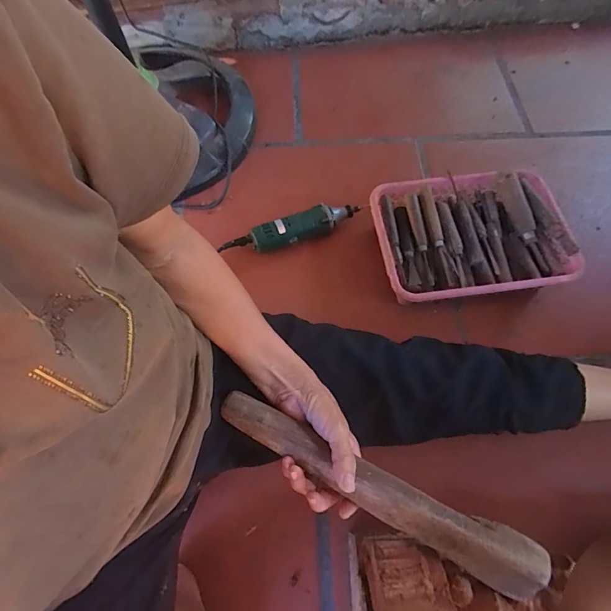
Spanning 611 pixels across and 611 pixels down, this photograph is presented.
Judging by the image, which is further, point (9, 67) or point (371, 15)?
point (371, 15)

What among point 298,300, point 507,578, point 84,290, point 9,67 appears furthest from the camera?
point 298,300

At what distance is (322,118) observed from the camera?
101.0cm

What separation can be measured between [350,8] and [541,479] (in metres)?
1.09

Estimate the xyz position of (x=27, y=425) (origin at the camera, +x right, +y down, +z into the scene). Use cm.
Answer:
(-14.0, 6.0, 19.6)

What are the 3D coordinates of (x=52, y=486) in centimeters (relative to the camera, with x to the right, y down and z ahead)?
(-15.2, 10.9, 23.3)

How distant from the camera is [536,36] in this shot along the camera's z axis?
100.0 centimetres

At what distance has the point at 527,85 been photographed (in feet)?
3.10

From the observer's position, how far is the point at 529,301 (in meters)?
0.69

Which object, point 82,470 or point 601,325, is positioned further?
point 601,325

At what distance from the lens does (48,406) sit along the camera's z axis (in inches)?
7.95

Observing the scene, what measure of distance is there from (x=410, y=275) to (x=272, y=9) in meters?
0.77

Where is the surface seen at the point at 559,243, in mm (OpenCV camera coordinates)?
(427, -105, 653)

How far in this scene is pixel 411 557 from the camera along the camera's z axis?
374 millimetres

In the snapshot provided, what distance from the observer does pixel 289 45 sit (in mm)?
1000

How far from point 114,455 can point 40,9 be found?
25.1cm

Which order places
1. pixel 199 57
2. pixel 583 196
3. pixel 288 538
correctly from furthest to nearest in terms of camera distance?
pixel 199 57, pixel 583 196, pixel 288 538

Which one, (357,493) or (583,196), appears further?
(583,196)

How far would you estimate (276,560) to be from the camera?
0.53m

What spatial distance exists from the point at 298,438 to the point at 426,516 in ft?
0.45

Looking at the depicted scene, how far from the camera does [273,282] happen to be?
704mm

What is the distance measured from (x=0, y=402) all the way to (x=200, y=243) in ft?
0.82

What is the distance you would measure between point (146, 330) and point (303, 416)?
20.6 cm
